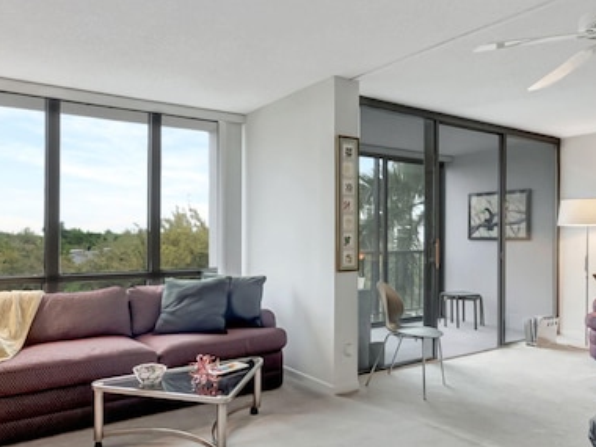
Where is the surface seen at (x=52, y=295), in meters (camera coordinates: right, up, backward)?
(-1.90, -0.56, -3.44)

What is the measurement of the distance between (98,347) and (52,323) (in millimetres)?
493

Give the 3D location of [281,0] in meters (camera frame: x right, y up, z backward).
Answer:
(-0.10, 1.17, -2.57)

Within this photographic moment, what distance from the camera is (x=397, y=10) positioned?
2.76 meters

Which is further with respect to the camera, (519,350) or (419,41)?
(519,350)

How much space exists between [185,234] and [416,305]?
2.46m

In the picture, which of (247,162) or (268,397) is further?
(247,162)

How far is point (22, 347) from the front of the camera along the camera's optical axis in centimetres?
308

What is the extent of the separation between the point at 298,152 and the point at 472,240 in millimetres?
3563

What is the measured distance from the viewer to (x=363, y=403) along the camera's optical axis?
11.9 feet

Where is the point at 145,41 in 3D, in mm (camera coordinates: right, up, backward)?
(-987, 1159, -2997)

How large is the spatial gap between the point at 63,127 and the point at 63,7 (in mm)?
1676

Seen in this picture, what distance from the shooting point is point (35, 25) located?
270 cm

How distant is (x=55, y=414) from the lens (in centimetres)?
279

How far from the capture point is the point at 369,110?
4.64 meters

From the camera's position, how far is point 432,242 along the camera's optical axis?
496 centimetres

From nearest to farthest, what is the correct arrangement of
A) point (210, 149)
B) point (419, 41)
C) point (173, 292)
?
point (419, 41), point (173, 292), point (210, 149)

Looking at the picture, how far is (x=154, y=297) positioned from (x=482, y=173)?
4.77m

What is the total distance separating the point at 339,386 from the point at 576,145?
14.9ft

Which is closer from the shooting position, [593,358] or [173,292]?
[173,292]

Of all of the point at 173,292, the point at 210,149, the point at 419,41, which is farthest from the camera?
the point at 210,149

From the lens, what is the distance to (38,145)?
384cm

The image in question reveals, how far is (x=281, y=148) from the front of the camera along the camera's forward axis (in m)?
4.45
